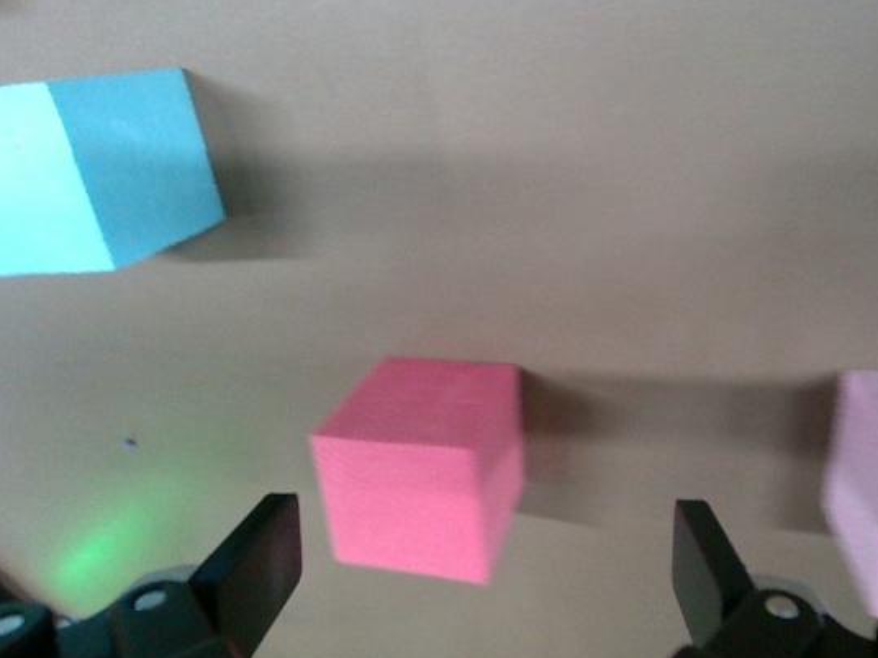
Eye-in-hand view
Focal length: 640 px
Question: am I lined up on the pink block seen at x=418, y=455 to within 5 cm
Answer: Yes.

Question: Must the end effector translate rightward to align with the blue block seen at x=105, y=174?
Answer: No.

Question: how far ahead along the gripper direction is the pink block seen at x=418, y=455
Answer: Still 4.2 cm.

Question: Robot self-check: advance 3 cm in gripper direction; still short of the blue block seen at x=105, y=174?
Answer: Yes.

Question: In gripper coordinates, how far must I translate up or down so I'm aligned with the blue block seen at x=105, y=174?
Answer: Shift 9.7 cm up.

